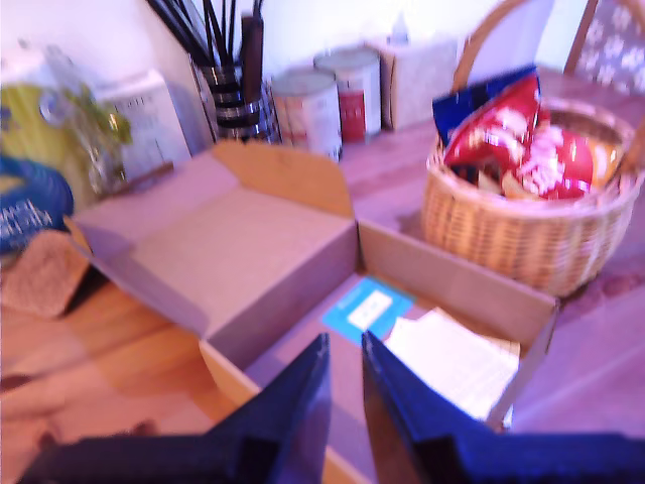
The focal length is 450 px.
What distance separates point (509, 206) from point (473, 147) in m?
0.065

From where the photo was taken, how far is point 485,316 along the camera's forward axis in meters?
0.409

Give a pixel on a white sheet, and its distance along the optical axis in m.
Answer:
[454, 358], 0.393 m

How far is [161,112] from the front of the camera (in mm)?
596

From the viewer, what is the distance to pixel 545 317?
358 millimetres

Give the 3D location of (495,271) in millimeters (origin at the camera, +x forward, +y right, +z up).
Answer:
(400, 145, -21)

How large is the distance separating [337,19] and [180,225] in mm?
428

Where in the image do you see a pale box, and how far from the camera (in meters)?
[419,75], 0.700 meters

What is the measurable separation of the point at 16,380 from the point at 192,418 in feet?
0.612

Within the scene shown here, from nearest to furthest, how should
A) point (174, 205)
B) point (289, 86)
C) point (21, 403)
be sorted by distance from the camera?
point (21, 403)
point (174, 205)
point (289, 86)

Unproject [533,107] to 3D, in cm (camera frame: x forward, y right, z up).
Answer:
(40.4, 18.0, 12.3)

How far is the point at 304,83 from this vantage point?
62.0 centimetres

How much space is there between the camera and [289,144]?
2.107 ft

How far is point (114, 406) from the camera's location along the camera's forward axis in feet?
1.292

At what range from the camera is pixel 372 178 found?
638 mm

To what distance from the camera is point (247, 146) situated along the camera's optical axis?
49.7cm

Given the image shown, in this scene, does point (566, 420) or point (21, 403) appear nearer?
point (566, 420)

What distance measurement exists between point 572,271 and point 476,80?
23.99 inches

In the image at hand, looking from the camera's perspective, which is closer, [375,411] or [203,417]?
[375,411]

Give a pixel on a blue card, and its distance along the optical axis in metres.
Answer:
[367, 308], 0.449 metres
